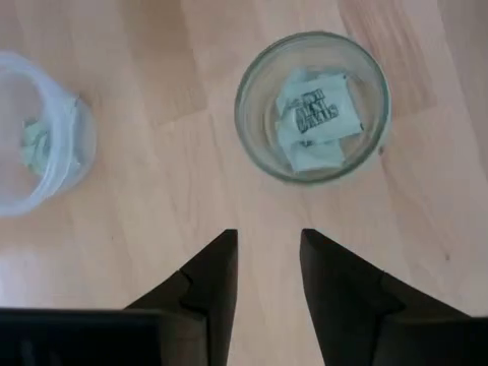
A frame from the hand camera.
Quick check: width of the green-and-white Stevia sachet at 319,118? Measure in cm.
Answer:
4.0cm.
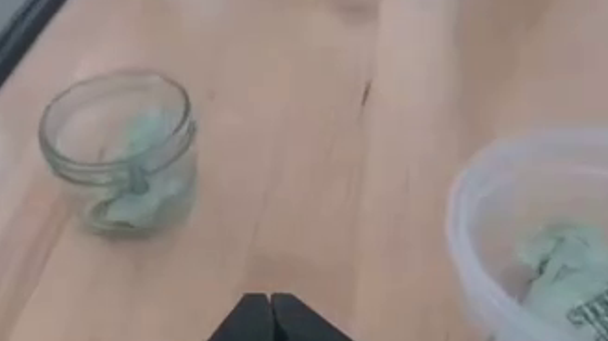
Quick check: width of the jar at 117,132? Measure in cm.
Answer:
6.6cm.
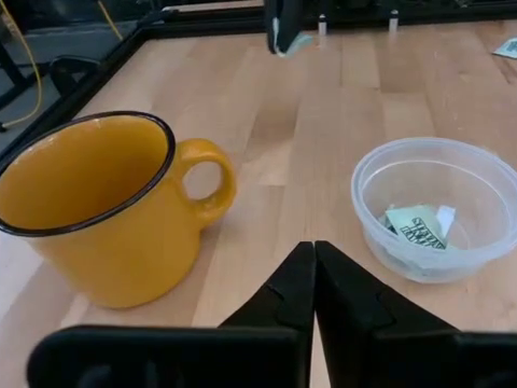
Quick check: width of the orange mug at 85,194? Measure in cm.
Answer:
13.4cm.
